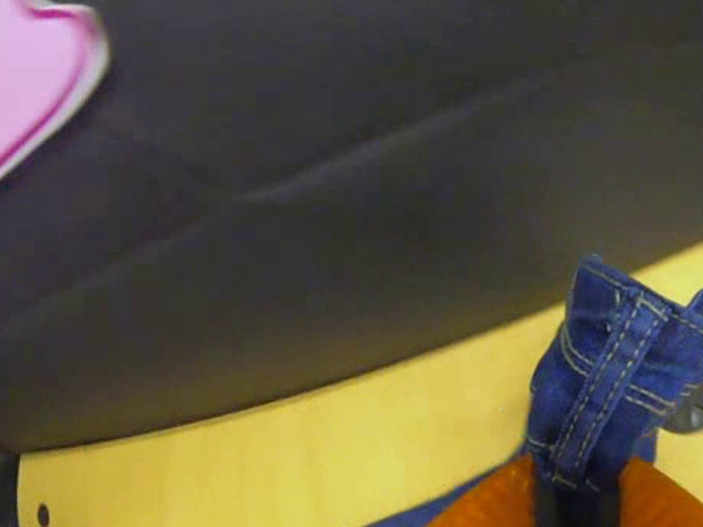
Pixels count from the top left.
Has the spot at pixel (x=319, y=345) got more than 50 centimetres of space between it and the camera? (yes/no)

No.

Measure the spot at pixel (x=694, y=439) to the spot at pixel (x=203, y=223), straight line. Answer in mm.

They're about 277 millimetres apart.

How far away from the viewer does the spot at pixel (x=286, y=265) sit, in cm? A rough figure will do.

24 centimetres from the camera.

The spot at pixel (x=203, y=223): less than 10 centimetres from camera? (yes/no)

No.

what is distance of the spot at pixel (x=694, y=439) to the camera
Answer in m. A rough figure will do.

0.20 metres from the camera.

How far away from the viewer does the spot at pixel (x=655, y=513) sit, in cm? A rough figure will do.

The spot at pixel (x=655, y=513) sits about 9 centimetres away.

